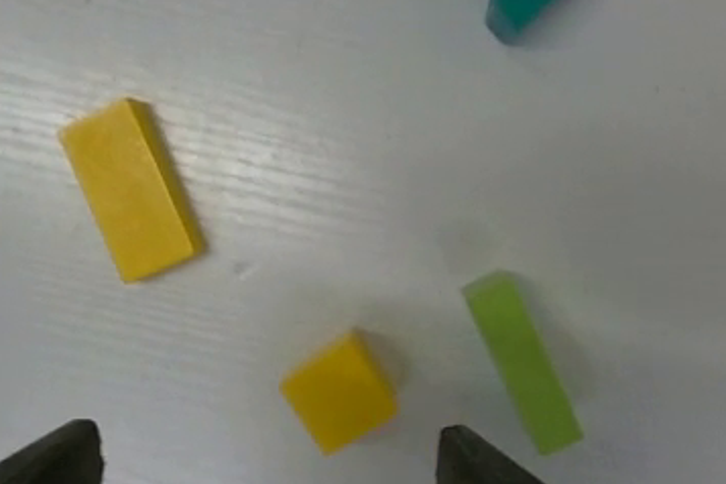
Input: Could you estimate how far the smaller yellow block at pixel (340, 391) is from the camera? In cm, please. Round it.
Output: 23cm
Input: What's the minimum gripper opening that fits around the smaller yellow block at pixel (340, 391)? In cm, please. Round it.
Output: 3cm
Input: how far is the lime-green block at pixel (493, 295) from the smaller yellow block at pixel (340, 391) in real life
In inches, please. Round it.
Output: 2in
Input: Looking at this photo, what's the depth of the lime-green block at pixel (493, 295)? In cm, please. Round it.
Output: 22cm
